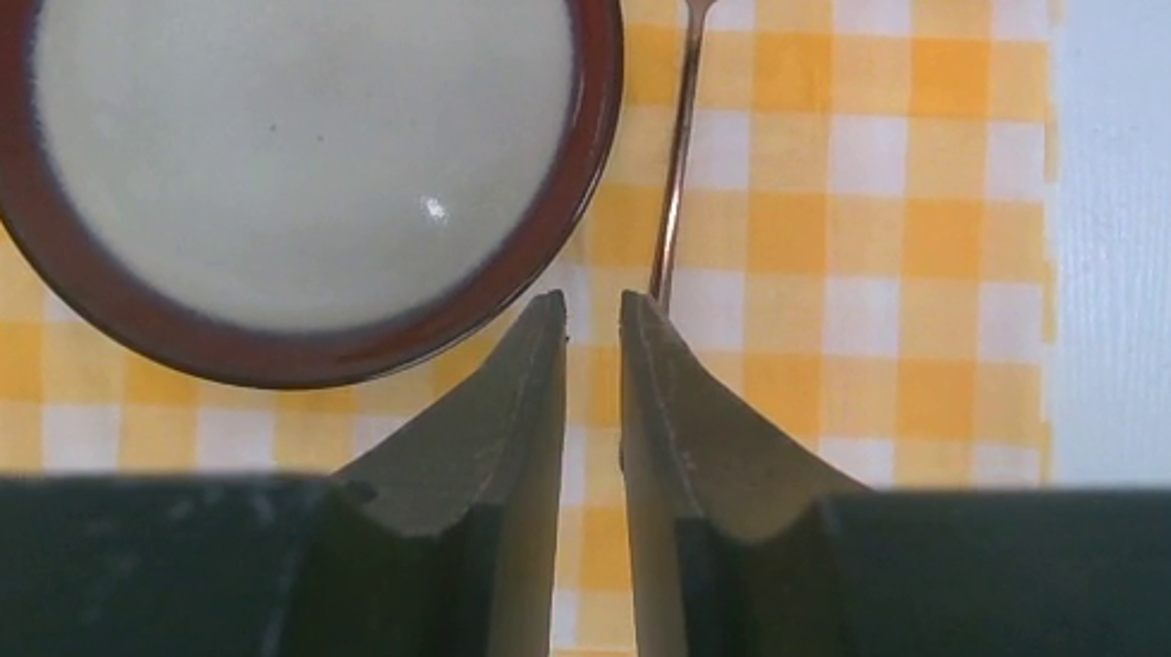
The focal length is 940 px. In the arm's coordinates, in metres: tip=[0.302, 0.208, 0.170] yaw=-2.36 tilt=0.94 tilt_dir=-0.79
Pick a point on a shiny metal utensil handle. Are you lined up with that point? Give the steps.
Shiny metal utensil handle: at (677, 146)
Going straight down, the gripper lands at: (599, 286)
Gap right in the picture ≈ 0.025 m
Gap up in the picture ≈ 0.044 m
Picture right, in the arm's axes = (cos(yaw), sin(yaw)) = (cos(-2.36), sin(-2.36)) = (-0.710, -0.704)
Picture up, in the arm's axes = (-sin(yaw), cos(yaw)) = (0.704, -0.710)
Move = gap right · picture right + gap up · picture up = 0.025 · (-0.710, -0.704) + 0.044 · (0.704, -0.710) = (0.013, -0.049) m
New position = tip + move = (0.302, 0.208) + (0.013, -0.049) = (0.315, 0.159) m
Distance to move = √(0.013² + (-0.049)²) = 0.051 m
Lined up (within 0.02 m)? 0.051 ≥ 0.02, so no
